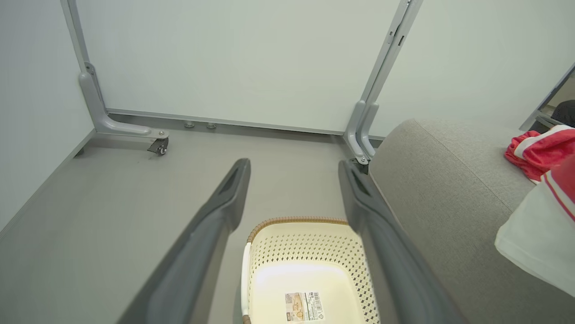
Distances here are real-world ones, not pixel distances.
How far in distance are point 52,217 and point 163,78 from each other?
494 millimetres

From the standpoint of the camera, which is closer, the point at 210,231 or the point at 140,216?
the point at 210,231

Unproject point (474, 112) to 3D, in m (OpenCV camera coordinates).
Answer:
(0.903, -0.208, 1.036)

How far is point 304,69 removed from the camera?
79.3 centimetres

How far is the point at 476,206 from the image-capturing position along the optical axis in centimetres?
40.2

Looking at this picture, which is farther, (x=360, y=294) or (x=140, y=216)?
(x=140, y=216)

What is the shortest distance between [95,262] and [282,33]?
788 mm

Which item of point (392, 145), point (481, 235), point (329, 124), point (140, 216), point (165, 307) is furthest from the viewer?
point (329, 124)

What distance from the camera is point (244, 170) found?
98mm

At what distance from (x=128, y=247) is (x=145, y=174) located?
0.242m

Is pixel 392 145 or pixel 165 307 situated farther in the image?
pixel 392 145

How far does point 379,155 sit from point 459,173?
24.9 cm

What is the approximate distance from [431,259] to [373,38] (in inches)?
27.59

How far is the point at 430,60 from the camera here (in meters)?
0.839

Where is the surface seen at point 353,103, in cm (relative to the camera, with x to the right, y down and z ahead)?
(27.3, -21.5, 91.0)

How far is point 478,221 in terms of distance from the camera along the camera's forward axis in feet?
1.283

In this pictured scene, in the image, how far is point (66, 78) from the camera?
0.518m

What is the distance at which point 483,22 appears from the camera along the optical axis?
77.5 cm

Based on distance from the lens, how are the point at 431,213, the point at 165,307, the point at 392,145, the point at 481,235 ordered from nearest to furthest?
the point at 165,307 → the point at 481,235 → the point at 431,213 → the point at 392,145

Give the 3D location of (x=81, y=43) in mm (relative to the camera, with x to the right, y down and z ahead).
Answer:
(-596, -324, 601)

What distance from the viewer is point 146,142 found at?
78.5 centimetres

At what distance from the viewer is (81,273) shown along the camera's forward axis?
1.435ft

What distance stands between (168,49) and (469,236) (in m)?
0.906
